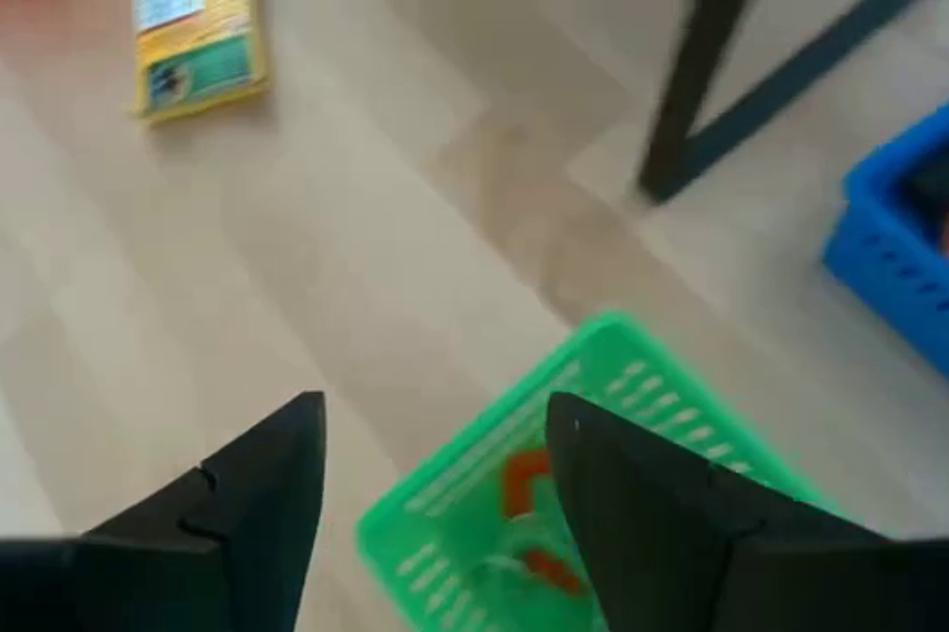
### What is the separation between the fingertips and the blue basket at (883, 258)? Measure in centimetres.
17.5 cm away.

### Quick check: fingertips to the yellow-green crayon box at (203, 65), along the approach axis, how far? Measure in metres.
About 0.240 m along the axis.

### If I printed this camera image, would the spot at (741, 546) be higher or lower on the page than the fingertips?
The spot at (741, 546) is lower in the camera image.

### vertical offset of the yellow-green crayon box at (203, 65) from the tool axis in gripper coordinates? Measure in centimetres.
It's 7.5 cm up.

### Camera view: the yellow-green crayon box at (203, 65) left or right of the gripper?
Easy: left.

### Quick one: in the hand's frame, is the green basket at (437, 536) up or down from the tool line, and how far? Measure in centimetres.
Move 10.2 cm down.

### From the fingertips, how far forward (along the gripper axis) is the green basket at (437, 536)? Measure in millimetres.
The green basket at (437, 536): 86 mm.

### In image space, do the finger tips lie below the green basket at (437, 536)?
No.

